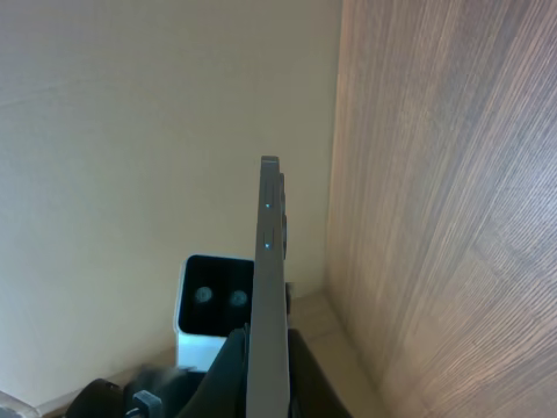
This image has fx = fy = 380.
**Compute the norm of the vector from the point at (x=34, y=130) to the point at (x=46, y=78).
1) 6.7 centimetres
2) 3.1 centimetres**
1

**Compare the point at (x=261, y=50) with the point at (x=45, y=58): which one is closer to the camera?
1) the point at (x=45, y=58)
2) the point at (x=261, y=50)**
1

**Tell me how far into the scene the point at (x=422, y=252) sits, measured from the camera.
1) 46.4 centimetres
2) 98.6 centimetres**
1

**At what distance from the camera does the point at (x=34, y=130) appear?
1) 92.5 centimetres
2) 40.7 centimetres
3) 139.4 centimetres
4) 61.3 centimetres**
2

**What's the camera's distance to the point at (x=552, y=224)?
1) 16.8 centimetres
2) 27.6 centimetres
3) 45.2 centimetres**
2

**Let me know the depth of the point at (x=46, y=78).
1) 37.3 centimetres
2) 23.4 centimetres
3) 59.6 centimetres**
1

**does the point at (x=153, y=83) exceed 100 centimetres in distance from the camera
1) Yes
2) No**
2

